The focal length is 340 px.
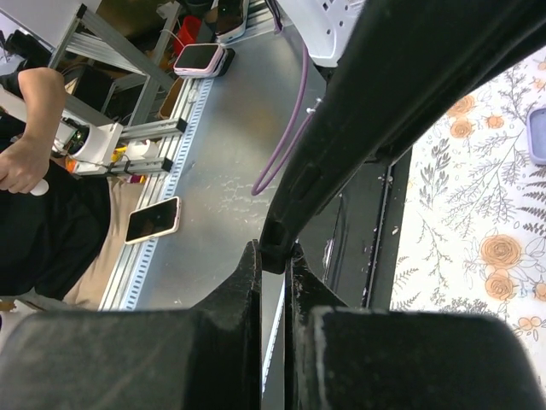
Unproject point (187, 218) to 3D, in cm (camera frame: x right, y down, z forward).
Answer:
(-18.5, 2.0, 69.3)

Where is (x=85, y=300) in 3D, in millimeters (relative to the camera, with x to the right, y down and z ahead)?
(-514, 247, 893)

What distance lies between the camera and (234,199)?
64.0cm

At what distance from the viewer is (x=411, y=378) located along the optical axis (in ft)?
0.097

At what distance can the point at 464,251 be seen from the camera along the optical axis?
402 millimetres

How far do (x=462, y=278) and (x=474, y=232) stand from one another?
0.059 meters

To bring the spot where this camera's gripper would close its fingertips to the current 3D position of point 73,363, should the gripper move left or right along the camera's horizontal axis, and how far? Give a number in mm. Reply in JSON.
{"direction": "left", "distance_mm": 17}

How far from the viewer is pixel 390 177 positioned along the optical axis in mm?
489

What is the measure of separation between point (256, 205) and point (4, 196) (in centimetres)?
66.2

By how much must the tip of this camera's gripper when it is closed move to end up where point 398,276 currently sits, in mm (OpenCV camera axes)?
(161, 68, 283)

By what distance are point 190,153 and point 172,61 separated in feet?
6.818

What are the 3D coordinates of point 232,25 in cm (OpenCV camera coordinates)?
(-11.0, -45.7, 82.8)

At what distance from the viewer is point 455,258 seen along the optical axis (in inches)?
15.91

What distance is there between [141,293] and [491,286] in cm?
61.4

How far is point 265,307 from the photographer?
1.699ft

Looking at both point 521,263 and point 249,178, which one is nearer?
point 521,263

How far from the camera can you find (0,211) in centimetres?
80.3

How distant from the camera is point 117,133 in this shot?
3.070ft

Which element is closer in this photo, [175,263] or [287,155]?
[287,155]

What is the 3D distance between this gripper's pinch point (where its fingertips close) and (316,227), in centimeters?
37.5

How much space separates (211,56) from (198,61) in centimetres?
4.3

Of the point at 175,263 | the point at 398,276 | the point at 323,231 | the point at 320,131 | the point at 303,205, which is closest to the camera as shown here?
the point at 320,131

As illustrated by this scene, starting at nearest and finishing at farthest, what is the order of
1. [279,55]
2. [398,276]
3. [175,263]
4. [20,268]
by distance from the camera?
[398,276]
[175,263]
[279,55]
[20,268]

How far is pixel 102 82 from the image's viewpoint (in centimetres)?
255.5

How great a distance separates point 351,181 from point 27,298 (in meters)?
0.946

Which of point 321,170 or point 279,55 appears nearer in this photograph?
point 321,170

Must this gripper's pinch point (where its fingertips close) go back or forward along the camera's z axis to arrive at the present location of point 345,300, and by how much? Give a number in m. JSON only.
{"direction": "forward", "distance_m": 0.308}
